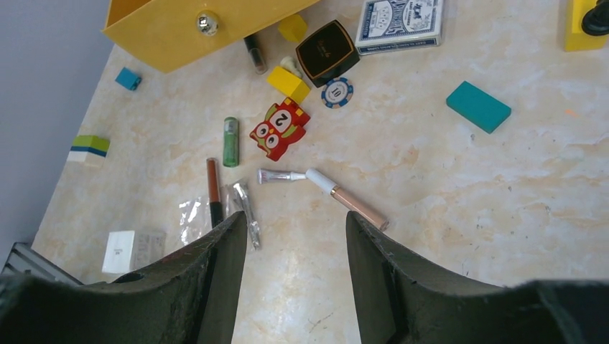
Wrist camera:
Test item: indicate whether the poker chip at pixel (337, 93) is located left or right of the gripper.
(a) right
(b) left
a

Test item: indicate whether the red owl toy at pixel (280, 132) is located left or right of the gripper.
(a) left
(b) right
a

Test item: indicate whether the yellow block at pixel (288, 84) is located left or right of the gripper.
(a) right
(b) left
b

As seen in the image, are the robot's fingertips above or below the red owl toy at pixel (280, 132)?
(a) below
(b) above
a

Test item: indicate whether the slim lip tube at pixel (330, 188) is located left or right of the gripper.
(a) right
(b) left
a

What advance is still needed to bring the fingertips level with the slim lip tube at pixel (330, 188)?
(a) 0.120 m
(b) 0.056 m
a

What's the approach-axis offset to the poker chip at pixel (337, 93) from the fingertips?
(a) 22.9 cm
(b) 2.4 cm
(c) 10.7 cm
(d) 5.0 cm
a

